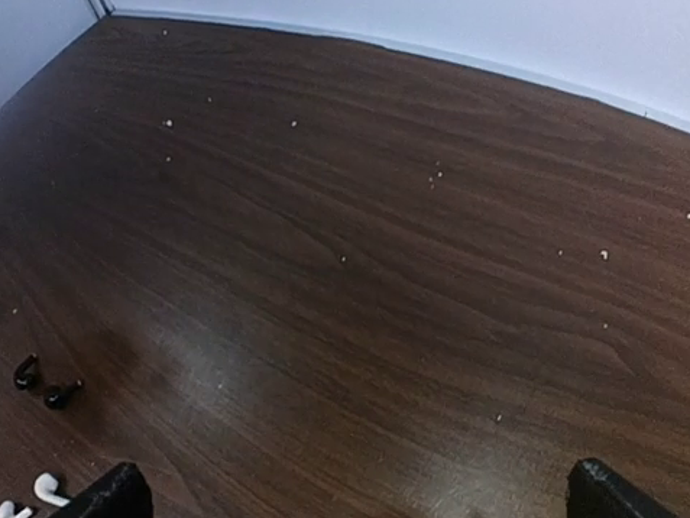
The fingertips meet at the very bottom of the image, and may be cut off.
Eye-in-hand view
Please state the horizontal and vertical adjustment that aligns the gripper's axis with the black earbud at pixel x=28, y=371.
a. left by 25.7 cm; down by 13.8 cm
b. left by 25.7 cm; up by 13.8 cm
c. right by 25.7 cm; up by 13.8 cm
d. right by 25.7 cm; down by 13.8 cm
a
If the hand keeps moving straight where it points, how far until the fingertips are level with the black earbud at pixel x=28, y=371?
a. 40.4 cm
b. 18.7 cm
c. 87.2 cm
b
